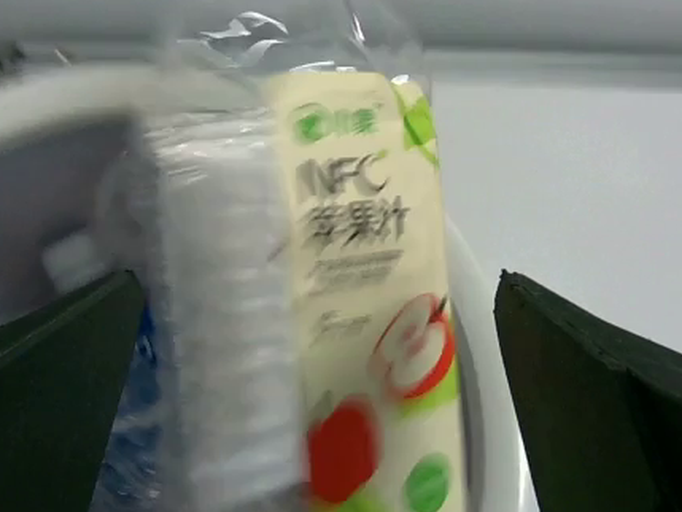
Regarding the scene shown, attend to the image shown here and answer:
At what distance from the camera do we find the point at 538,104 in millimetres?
597

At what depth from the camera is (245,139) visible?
14.3 cm

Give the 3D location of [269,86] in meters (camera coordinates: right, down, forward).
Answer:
(-0.017, -0.041, 0.148)

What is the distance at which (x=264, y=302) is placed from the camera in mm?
143

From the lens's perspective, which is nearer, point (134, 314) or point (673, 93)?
point (134, 314)

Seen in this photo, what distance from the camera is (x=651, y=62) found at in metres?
0.653

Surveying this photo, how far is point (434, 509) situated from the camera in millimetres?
162

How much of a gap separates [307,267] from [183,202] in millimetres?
32

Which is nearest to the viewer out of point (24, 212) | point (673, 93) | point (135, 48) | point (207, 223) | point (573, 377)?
point (573, 377)

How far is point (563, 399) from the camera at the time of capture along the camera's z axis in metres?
0.106

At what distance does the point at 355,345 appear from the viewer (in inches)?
5.99

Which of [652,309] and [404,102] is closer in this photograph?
[404,102]

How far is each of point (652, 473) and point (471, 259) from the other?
0.159 metres

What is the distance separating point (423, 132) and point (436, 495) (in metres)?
0.093

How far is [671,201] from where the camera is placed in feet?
1.978

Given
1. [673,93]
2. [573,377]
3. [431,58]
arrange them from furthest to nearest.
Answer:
[673,93], [431,58], [573,377]

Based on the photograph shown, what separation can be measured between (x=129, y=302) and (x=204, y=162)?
0.037 meters

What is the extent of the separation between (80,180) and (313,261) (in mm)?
154

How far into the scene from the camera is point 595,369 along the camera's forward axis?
9.2 cm

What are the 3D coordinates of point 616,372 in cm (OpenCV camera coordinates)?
(3.7, 1.6, 8.6)

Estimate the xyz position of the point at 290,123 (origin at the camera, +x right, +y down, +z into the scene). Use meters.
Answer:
(-0.012, -0.032, 0.146)

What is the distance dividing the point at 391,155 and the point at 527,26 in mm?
546
